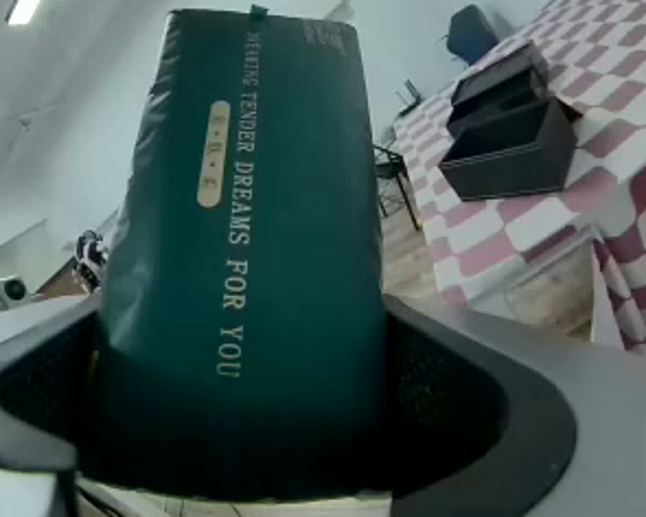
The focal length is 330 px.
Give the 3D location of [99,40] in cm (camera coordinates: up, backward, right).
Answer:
(221.7, -245.6, -237.2)

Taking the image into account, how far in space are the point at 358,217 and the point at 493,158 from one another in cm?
49.9

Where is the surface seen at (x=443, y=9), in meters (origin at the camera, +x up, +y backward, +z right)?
(1.927, -2.238, 1.130)

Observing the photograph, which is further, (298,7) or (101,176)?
(101,176)

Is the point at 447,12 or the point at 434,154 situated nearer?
the point at 434,154

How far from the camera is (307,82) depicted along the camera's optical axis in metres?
0.101

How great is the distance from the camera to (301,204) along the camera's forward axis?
99mm

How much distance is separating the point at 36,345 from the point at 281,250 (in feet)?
0.224

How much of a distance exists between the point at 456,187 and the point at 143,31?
3.398m

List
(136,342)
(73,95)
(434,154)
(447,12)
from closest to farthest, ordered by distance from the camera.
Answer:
(136,342) < (434,154) < (447,12) < (73,95)

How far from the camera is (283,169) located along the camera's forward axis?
3.86 inches

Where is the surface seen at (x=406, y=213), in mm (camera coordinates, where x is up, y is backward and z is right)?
(302, -2446, 603)

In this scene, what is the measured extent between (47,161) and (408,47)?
15.682ft

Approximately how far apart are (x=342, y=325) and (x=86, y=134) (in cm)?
442.8

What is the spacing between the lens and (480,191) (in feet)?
1.934

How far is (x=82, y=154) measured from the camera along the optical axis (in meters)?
3.349

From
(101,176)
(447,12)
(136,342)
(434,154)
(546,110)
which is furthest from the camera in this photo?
(101,176)

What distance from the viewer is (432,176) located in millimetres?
797

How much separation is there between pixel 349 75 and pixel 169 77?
0.208 ft

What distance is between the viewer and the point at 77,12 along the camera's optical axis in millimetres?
1948

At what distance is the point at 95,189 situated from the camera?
3.646 m

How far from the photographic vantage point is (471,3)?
1.977m

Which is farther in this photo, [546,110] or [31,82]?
[31,82]
